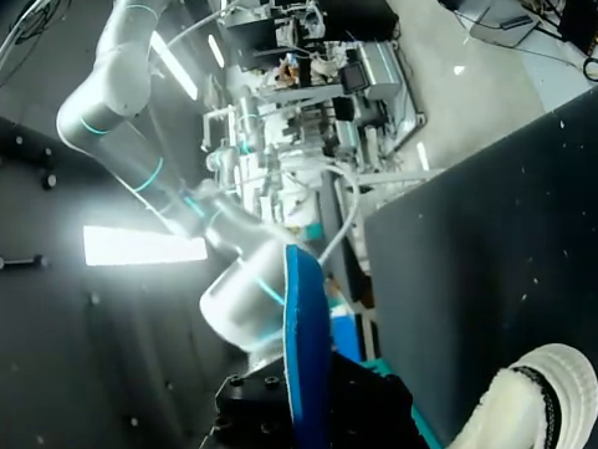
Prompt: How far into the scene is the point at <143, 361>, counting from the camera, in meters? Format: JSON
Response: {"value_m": 2.52}

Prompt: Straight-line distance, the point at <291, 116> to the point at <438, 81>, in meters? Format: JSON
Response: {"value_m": 2.78}

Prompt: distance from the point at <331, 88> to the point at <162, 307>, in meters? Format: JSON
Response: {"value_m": 3.37}

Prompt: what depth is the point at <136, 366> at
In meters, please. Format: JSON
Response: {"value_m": 2.37}

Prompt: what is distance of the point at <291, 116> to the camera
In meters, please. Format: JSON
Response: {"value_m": 3.72}

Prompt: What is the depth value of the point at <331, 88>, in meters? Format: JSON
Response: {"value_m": 1.85}

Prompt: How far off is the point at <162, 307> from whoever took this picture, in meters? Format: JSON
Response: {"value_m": 3.22}

